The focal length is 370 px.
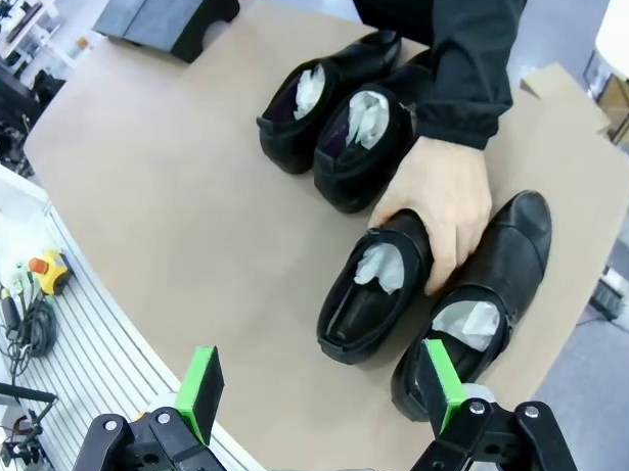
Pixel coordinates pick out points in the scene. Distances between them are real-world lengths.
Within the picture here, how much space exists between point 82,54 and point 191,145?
10.006 ft

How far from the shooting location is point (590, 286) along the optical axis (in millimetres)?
338

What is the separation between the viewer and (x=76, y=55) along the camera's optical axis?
2569mm

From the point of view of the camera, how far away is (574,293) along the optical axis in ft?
1.120

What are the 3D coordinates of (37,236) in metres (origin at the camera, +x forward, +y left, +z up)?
(0.768, 0.712, 0.002)

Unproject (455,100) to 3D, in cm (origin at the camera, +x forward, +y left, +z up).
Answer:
(29.7, -12.4, 12.0)

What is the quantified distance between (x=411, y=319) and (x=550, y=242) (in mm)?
177

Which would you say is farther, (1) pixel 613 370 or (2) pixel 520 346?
(1) pixel 613 370

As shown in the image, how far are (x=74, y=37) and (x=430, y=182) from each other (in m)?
3.975

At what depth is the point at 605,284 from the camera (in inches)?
38.81

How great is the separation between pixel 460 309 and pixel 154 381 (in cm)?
55.2

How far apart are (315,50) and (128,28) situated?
0.459 metres

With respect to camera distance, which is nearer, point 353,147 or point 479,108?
point 479,108

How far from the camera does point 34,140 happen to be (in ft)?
2.504

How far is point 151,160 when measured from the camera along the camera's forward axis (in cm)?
57.7

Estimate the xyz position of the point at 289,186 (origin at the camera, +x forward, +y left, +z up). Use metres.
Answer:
(0.483, 0.032, 0.064)

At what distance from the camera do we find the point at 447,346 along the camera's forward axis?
1.008 ft

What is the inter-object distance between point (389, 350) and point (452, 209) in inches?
6.63

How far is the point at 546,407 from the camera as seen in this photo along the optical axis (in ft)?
0.280

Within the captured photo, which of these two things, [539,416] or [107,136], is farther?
[107,136]

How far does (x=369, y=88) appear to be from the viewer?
38.3 centimetres

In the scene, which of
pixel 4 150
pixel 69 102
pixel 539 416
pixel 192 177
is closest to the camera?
pixel 539 416

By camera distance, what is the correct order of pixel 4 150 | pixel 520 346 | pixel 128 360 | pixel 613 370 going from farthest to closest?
pixel 4 150, pixel 613 370, pixel 128 360, pixel 520 346
